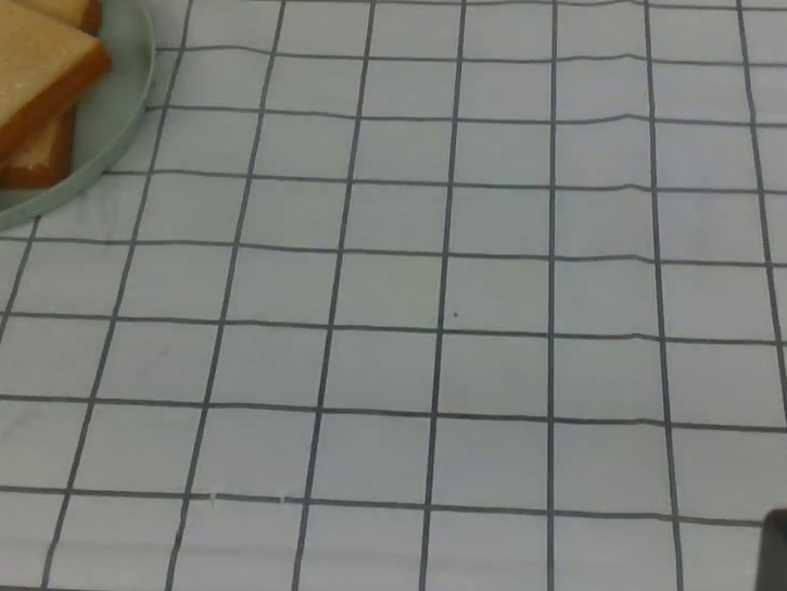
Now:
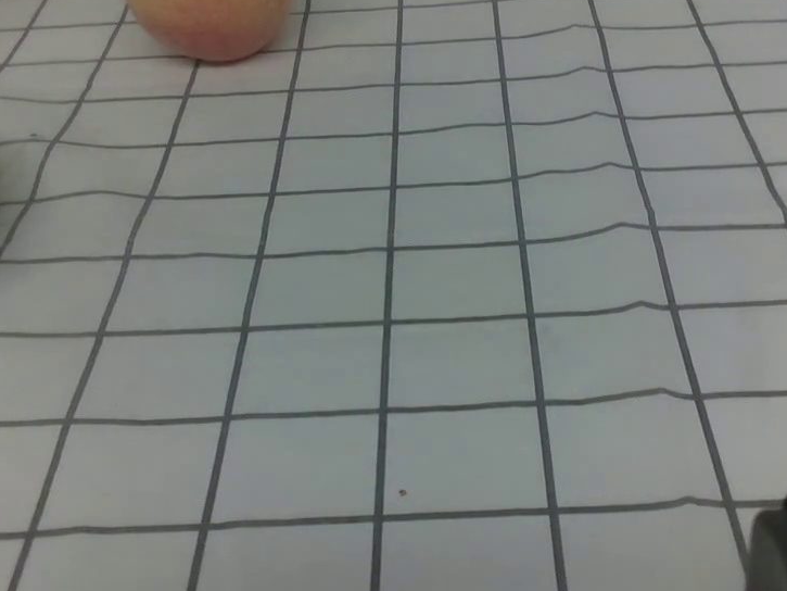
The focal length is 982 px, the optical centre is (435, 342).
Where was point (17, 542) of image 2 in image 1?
[214, 327]
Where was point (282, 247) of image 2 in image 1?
[375, 110]
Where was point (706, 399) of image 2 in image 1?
[662, 264]
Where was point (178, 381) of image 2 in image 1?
[306, 220]
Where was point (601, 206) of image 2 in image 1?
[616, 97]
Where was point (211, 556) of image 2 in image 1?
[335, 348]
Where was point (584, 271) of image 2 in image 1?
[596, 152]
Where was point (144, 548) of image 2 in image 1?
[293, 338]
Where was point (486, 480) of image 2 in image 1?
[511, 311]
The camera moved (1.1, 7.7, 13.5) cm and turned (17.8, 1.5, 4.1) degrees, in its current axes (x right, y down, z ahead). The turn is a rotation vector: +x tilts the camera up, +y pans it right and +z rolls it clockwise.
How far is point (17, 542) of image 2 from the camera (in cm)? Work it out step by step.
Match in image 1: (214, 327)
Lens distortion: small
Without the rotation = (214, 327) rotated by (-17.8, -1.5, -4.1) degrees = (186, 660)
Shift in x = 186 - 17 = 169 px
Pixels from centre = 186 - 435 = -249 px
Depth = (focal length × move right - pixels from centre × move ahead) / shift = (982 × 1.1 - (-249) × 13.5) / 169 = (1080.2 - (-3361.5)) / 169 = 4441.7 / 169 = 26.3 cm
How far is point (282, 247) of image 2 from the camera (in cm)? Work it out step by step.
Match in image 1: (375, 110)
Lens distortion: small
Without the rotation = (375, 110) rotated by (-17.8, -1.5, -4.1) degrees = (345, 425)
Shift in y = 425 - 247 = 178 px
Pixels from centre = 425 - 342 = 83 px
Depth = (focal length × move down - pixels from centre × move ahead) / shift = (982 × 7.7 - 83 × 13.5) / 178 = (7561.4 - 1120.5) / 178 = 6440.9 / 178 = 36.2 cm
